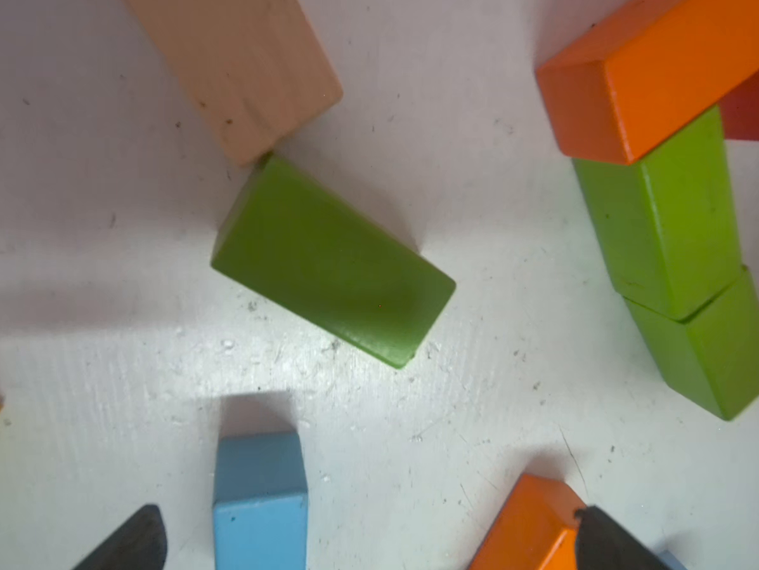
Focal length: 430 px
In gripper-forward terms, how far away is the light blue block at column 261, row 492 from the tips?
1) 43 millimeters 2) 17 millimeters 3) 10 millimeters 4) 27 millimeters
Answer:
4
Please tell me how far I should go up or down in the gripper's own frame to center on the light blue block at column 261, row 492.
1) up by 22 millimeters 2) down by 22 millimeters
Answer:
2
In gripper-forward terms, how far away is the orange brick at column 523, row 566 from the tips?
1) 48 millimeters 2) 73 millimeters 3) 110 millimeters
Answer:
1
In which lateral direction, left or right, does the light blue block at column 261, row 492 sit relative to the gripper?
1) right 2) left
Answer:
2
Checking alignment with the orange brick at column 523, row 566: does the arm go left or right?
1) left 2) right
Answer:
2
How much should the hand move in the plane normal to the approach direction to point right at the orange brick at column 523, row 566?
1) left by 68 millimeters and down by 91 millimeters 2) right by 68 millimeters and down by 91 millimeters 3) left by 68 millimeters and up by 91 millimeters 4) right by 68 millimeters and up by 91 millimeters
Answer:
2
